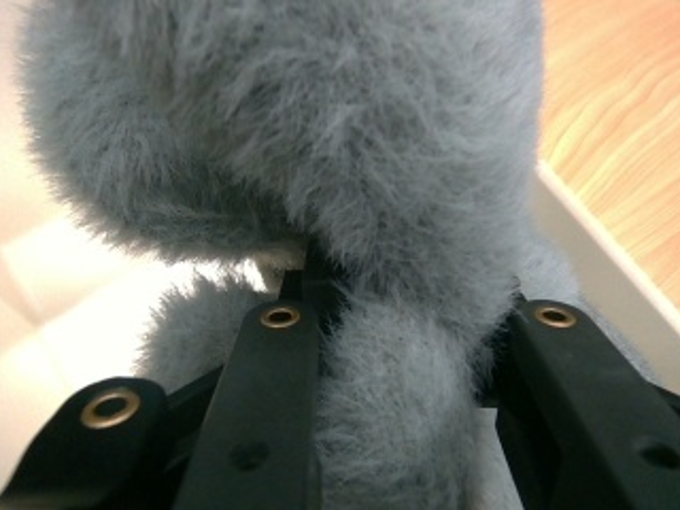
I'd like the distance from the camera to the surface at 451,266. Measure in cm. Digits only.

7.6

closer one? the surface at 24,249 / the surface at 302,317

surface at 302,317

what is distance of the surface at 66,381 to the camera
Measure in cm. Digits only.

25.2

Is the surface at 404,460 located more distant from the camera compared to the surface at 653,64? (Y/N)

N

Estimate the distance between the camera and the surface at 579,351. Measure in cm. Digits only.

6.6

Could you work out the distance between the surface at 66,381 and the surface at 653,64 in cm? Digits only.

52.8

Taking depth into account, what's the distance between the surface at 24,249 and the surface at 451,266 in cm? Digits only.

28.2

